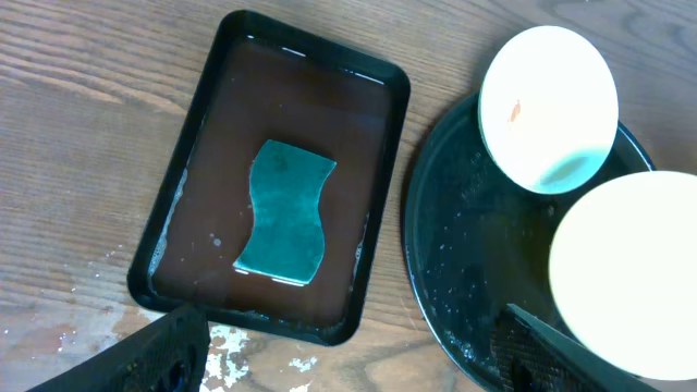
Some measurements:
Prompt: The brown tray at x=218, y=163 sits on which side of the fingers, left or right?
Response: left

Prompt: With respect to the gripper, is the black tray at x=447, y=250 located on the left or on the right?
Response: right

Prompt: How far ahead of your fingertips is the black tray at x=447, y=250, counting only the way the gripper faces in meters?
Response: 0.23

Prompt: Which way to the teal sponge from the tool tip, left or right?
Response: left

Prompt: How far forward, along the gripper's axis, is the brown tray at x=218, y=163 from the tips of the jaws in meters?
Response: 0.23

